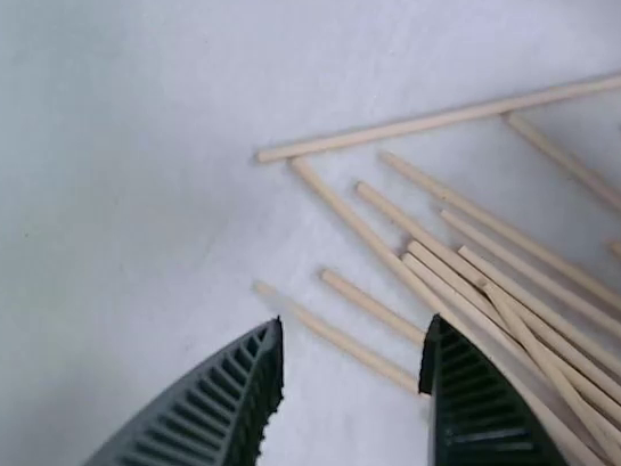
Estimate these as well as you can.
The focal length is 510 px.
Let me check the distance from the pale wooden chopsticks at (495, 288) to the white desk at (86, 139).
~0.188 m

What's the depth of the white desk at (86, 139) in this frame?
Looks like 0.233 m.

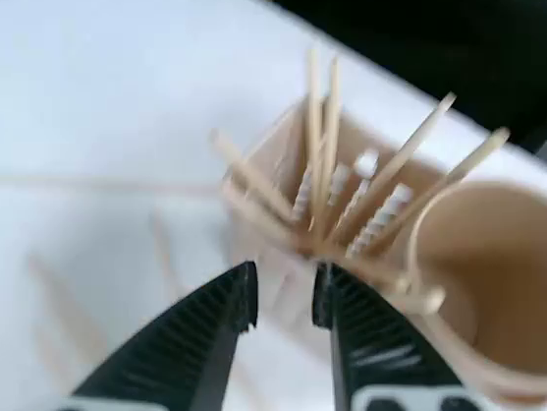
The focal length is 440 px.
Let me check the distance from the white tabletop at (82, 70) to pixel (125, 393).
~0.371 m

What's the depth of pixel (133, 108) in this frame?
Looks like 0.379 m.

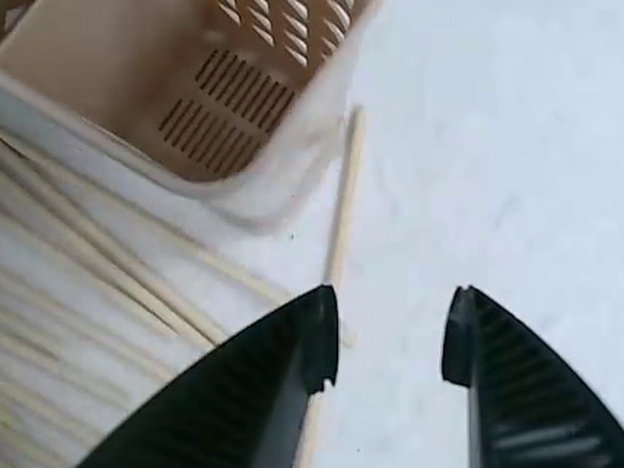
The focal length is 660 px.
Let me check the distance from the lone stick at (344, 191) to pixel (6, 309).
~0.152 m

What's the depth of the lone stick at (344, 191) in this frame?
Looks like 0.296 m.

